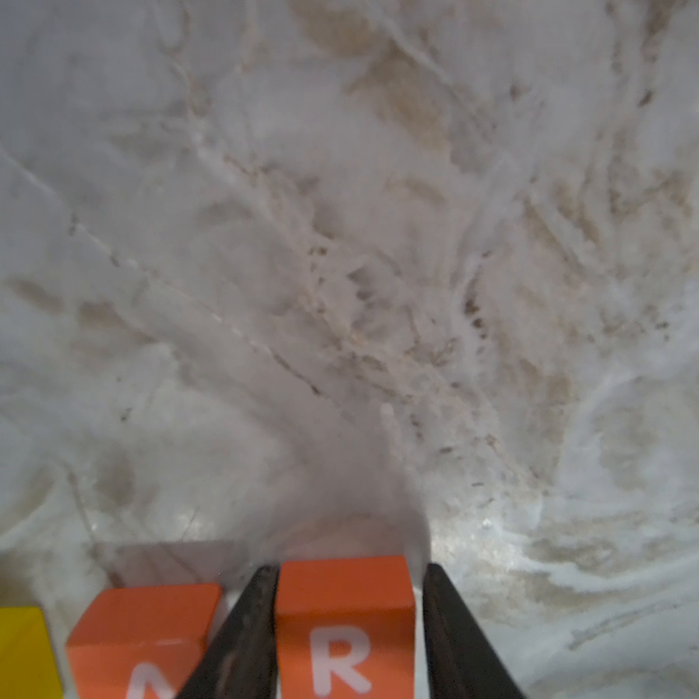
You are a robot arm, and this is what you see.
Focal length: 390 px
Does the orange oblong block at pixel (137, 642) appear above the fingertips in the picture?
No.
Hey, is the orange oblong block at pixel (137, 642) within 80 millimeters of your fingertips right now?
Yes.
